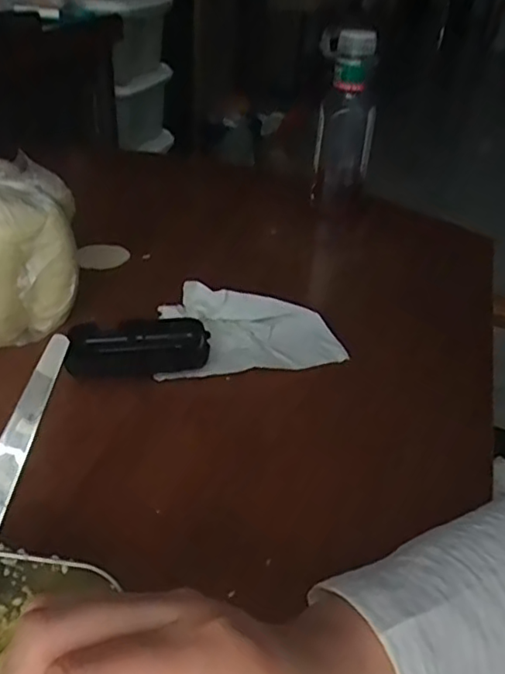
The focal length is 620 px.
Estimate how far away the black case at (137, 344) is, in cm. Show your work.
Edges: (67, 351), (210, 346)
True span ≈ 11.4 cm
Span in the image = sqrt((210 - 67)^2 + (351 - 346)^2) = 143 px
Distance from the camera = focal length * true span / span in the image = 620 * 11.4 / 143 = 49.4 cm
